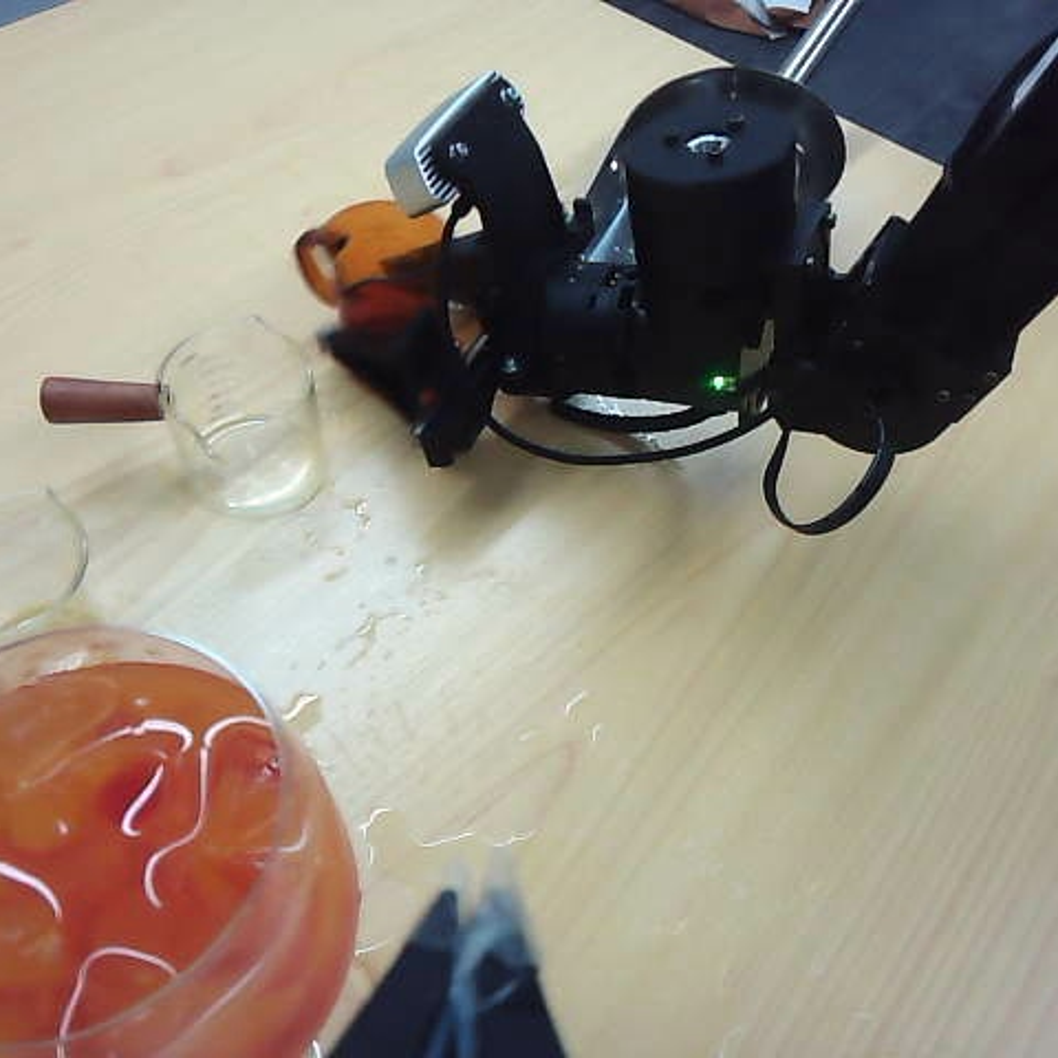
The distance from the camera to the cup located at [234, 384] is 47.3 centimeters.
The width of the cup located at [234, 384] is 6.9 centimeters.
